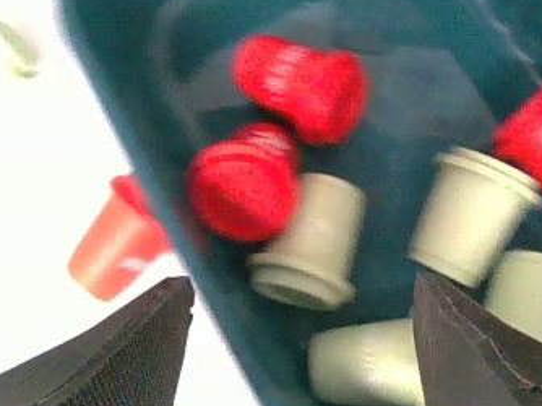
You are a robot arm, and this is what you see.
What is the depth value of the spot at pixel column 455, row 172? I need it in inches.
around 8 in

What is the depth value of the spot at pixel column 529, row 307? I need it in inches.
around 8 in

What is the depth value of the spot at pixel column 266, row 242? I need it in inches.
around 9 in

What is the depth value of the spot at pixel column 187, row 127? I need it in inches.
around 10 in

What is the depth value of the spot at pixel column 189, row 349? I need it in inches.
around 10 in

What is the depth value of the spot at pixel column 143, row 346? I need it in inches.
around 4 in

